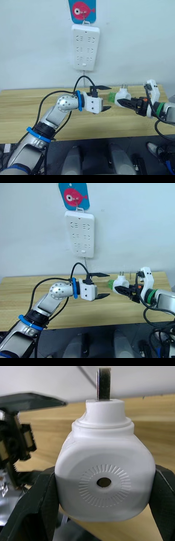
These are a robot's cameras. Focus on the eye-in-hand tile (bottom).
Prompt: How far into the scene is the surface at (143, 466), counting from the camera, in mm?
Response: About 76 mm.

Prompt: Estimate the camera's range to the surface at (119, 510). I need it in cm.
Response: About 8.7 cm.

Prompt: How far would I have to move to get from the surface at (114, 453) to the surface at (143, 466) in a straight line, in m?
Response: About 0.018 m.

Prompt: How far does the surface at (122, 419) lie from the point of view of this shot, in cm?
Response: About 7.7 cm.

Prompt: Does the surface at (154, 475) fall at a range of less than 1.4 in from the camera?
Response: No.

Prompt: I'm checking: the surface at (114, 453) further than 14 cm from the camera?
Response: No.

